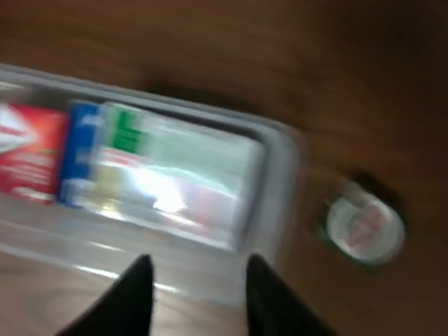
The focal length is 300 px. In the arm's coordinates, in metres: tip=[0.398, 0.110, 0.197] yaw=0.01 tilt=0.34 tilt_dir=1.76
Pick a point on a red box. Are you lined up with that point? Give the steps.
Red box: at (25, 129)
Where the gripper would land: (212, 193)
Error right in the picture ≈ -0.166 m
Error up in the picture ≈ 0.052 m
Picture right, in the arm's axes = (cos(yaw), sin(yaw)) = (cos(0.01), sin(0.01)) = (1.000, 0.010)
Picture up, in the arm's axes = (-sin(yaw), cos(yaw)) = (-0.010, 1.000)
Move = error right * picture right + error up * picture up = -0.166 * (1.000, 0.010) + 0.052 * (-0.010, 1.000) = (-0.167, 0.050) m
Target = tip + move = (0.398, 0.110) + (-0.167, 0.050) = (0.231, 0.160) m
Length of the move = sqrt((-0.167)^2 + 0.050^2) = 0.174 m
Lined up (within 0.02 m)? 0.174 >= 0.02, so no
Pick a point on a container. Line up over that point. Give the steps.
Container: at (58, 234)
Where the gripper would land: (212, 193)
Error right in the picture ≈ -0.156 m
Error up in the picture ≈ -0.052 m
Picture right, in the arm's axes = (cos(yaw), sin(yaw)) = (cos(0.01), sin(0.01)) = (1.000, 0.010)
Picture up, in the arm's axes = (-sin(yaw), cos(yaw)) = (-0.010, 1.000)
Move = error right * picture right + error up * picture up = -0.156 * (1.000, 0.010) + (-0.052) * (-0.010, 1.000) = (-0.155, -0.054) m
Target = tip + move = (0.398, 0.110) + (-0.155, -0.054) = (0.243, 0.056) m
Length of the move = sqrt((-0.155)^2 + (-0.054)^2) = 0.164 m
Lined up to begin with (within 0.02 m)? 0.164 >= 0.02, so no
